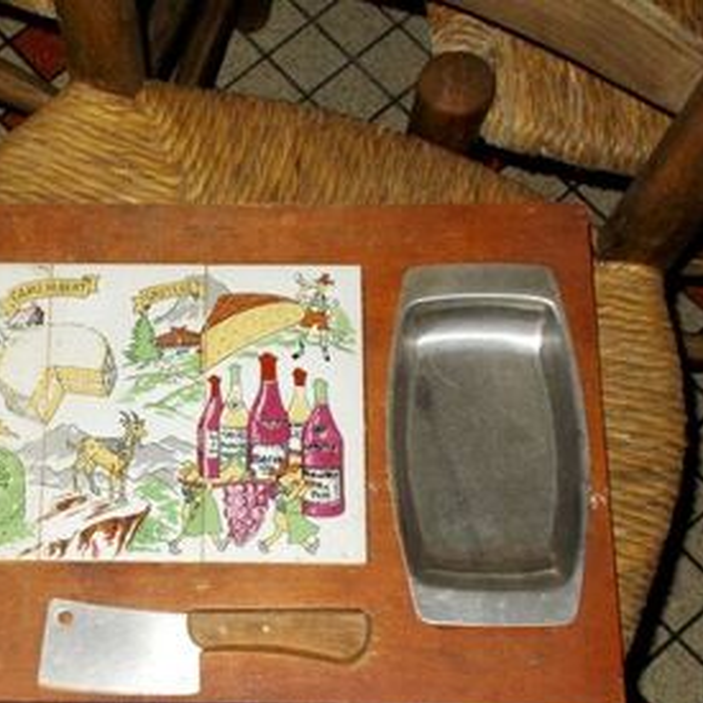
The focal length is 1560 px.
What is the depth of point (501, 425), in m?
0.818
